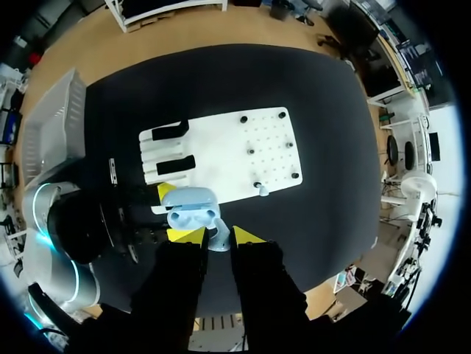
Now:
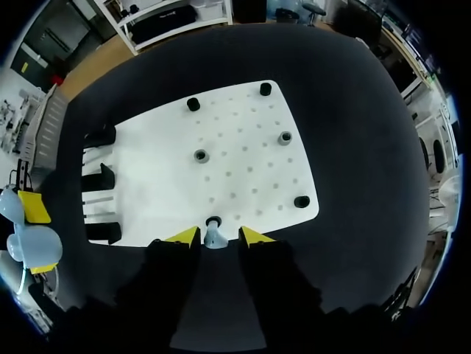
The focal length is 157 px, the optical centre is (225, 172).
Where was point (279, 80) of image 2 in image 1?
[288, 106]
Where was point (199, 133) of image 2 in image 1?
[247, 137]
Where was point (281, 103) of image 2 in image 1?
[288, 123]
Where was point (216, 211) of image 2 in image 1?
[257, 179]
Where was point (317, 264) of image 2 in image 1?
[302, 208]
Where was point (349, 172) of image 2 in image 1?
[318, 162]
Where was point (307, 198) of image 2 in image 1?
[297, 174]
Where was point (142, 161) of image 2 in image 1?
[211, 151]
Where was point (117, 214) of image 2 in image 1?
[191, 186]
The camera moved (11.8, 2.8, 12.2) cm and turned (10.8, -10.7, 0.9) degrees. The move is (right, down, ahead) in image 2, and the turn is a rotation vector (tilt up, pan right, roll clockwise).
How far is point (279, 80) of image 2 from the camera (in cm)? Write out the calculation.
In image 1: (288, 106)
Lens distortion: too large to triangulate
Estimated depth ≈ 16.3 cm
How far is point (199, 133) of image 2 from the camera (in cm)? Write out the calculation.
In image 1: (247, 137)
Lens distortion: small
With the camera's turn undone = (247, 137) rotated by (-10.8, 10.7, -0.9) degrees = (277, 166)
Disparity in x = 277 - 199 = 78 px
Pixels from centre = 277 - 225 = 52 px
Depth = (focal length * move right - pixels from centre * move ahead) / disparity = (157 * 11.8 - 52 * 12.2) / 78 = (1852.6 - 634.4) / 78 = 1218.2 / 78 = 15.6 cm
